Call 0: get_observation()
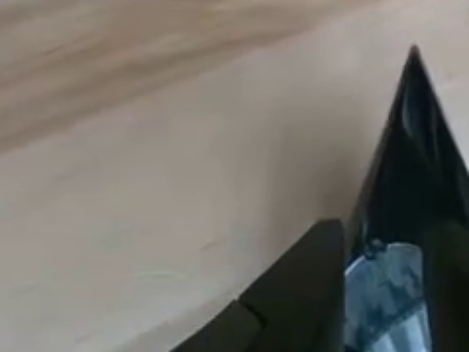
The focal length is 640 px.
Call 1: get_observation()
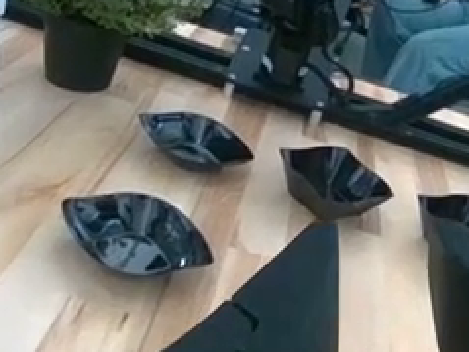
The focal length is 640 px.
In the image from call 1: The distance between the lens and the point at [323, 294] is 7.8cm.
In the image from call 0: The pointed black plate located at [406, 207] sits 12.3cm from the camera.
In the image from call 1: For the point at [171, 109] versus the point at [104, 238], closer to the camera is the point at [104, 238].
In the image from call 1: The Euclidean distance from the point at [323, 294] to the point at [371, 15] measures 228.0cm.
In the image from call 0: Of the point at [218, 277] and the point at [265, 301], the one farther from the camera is the point at [218, 277].
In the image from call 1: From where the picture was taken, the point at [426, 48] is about 206.2cm away.
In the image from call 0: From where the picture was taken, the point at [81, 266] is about 11.9cm away.
